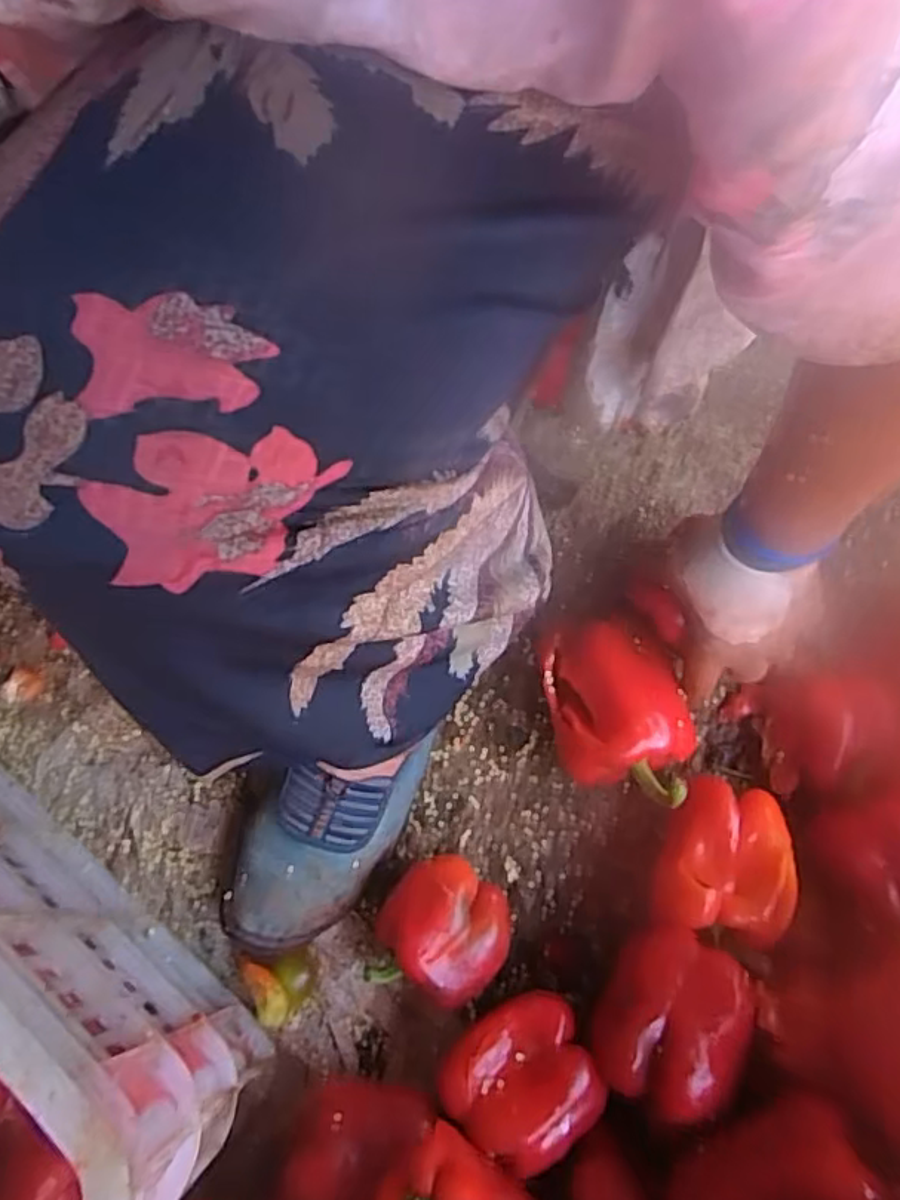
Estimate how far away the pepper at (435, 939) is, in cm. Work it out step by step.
Endpoints: (394, 885), (499, 970)
True size ≈ 8.8 cm
Size in the image = √((499 − 394)² + (970 − 885)²) = 135 px
Focal length ≈ 830 px
Depth = focal length × true size / size in the image = 830 × 8.8 / 135 = 54.1 cm
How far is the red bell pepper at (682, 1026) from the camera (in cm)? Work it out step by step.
Endpoints: (671, 926), (671, 1127)
True size ≈ 11.9 cm
Size in the image = 1127 − 926 = 201 px
Depth = focal length × true size / size in the image = 830 × 11.9 / 201 = 49.1 cm
